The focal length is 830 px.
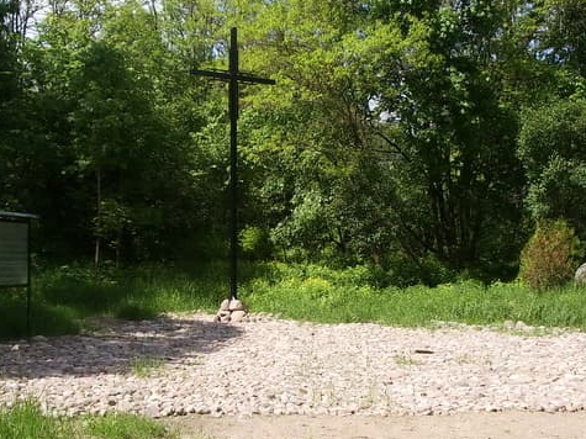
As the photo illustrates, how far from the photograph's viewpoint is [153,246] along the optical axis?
20471mm

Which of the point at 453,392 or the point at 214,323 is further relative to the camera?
the point at 214,323

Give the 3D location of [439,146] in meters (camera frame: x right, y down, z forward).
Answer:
(3.36, -1.68, 19.33)

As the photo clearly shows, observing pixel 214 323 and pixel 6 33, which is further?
pixel 6 33

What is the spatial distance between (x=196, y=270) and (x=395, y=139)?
5677mm

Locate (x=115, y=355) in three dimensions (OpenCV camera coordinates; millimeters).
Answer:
(-2128, 1633, 9871)

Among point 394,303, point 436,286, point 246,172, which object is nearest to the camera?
point 394,303

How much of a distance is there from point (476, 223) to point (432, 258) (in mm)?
1514

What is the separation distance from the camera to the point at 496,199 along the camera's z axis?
20.6 meters

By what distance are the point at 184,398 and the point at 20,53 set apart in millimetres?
15531

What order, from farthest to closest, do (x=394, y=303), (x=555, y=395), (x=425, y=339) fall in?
(x=394, y=303) > (x=425, y=339) > (x=555, y=395)

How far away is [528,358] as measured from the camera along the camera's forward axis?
32.3ft

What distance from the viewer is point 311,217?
62.8 ft

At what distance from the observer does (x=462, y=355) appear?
1005 centimetres

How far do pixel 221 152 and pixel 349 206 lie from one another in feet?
13.3

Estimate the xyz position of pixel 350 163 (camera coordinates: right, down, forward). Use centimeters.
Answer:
(130, -126, 1892)

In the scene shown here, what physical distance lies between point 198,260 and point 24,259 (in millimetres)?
9600

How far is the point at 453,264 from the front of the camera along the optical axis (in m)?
20.3

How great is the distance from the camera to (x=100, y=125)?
17256 millimetres

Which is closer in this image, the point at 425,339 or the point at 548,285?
the point at 425,339

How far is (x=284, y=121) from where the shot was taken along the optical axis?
19233mm

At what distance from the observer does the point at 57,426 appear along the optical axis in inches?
239

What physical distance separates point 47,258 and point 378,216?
7.84m
